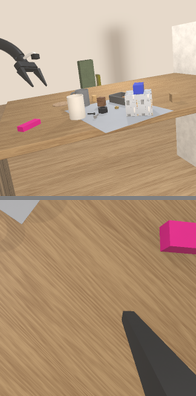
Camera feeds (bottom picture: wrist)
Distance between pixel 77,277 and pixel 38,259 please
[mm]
49
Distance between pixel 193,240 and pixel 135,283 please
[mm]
83
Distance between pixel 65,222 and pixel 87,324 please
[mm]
121
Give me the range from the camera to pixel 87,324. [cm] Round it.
26
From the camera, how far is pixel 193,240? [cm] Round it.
29
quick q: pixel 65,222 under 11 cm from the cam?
no
